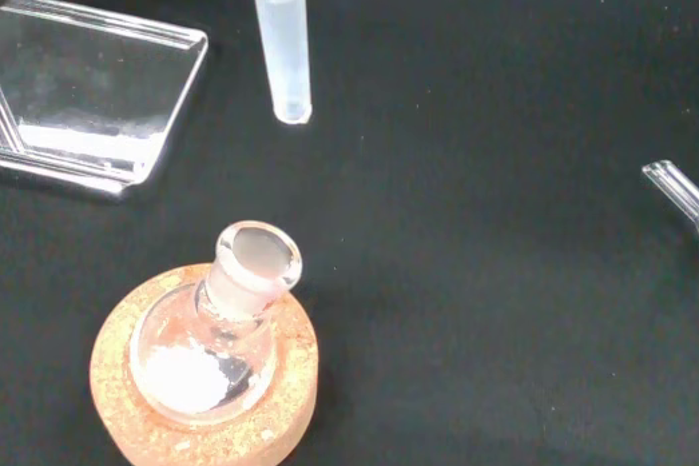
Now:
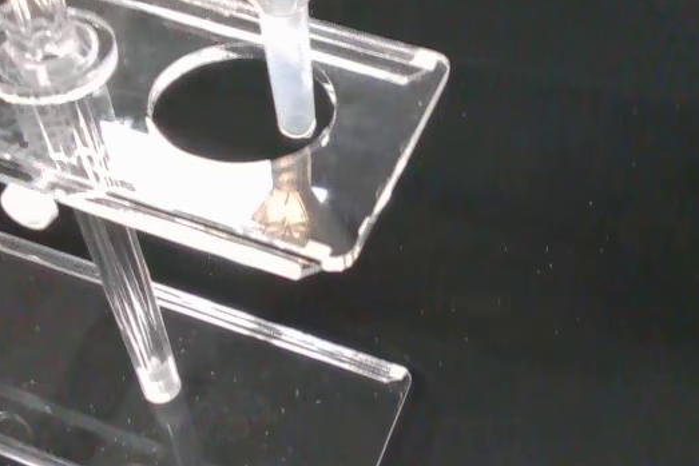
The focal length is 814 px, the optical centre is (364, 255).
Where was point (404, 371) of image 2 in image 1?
[202, 35]
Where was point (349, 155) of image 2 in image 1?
out of view
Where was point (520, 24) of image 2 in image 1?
out of view
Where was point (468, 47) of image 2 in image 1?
out of view
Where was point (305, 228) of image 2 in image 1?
out of view
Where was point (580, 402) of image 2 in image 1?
[361, 53]
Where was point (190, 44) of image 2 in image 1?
out of view
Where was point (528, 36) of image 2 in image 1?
out of view
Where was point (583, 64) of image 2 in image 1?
out of view
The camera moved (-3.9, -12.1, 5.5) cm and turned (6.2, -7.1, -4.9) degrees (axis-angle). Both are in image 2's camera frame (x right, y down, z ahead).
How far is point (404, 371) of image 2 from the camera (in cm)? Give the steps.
In image 1: (202, 35)
Lens distortion: small
With the camera's turn undone = (202, 35) rotated by (-6.2, 7.1, 4.9) degrees = (322, 122)
Shift in y = 122 - 371 = -249 px
Pixels from centre = 122 - 255 = -133 px
Depth = (focal length * move down - pixels from centre * move ahead) / shift = (814 * (-12.1) - (-133) * 5.5) / (-249) = (-9849.4 - (-731.5)) / (-249) = -9117.9 / (-249) = 36.6 cm
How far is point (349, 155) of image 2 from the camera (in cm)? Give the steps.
In image 1: out of view, so can't triangulate
Depth ≈ 19.7 cm
